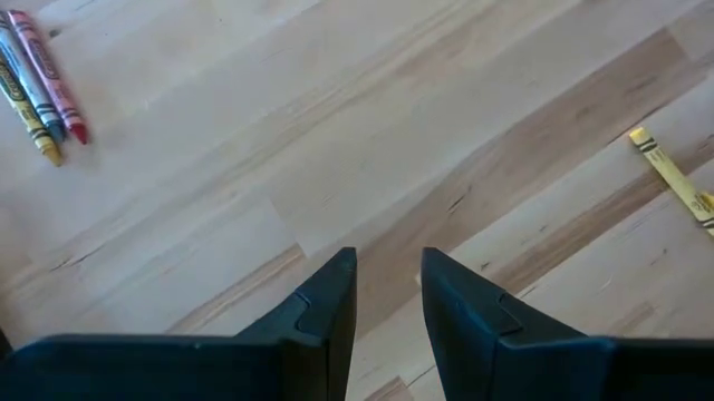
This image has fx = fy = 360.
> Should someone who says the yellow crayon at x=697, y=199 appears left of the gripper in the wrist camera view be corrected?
yes
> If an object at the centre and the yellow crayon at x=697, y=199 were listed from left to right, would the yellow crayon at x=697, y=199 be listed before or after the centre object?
after
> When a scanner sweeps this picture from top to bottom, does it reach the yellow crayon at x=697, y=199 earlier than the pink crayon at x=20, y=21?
no
